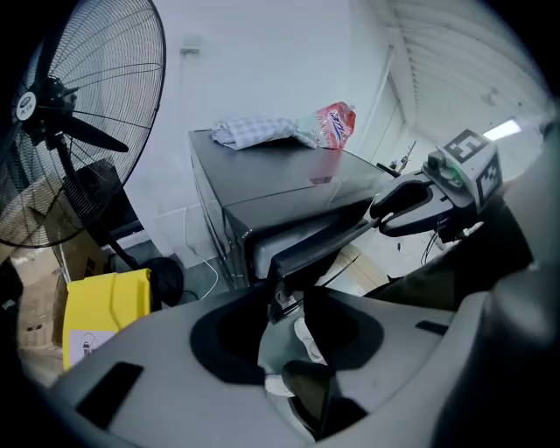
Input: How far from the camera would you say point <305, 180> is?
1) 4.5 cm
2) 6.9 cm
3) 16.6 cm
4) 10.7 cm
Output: 3) 16.6 cm
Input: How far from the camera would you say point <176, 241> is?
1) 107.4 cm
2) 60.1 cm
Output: 2) 60.1 cm
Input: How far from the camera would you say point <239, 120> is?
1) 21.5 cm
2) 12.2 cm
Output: 1) 21.5 cm
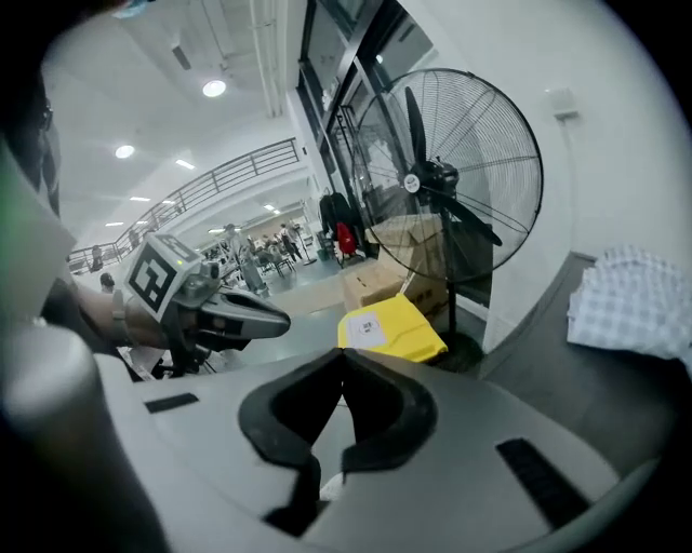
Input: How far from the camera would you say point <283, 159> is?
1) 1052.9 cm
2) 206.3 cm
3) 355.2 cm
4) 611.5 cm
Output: 3) 355.2 cm
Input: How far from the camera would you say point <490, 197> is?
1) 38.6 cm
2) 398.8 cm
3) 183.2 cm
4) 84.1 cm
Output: 1) 38.6 cm
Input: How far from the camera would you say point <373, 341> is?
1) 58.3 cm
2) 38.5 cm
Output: 1) 58.3 cm
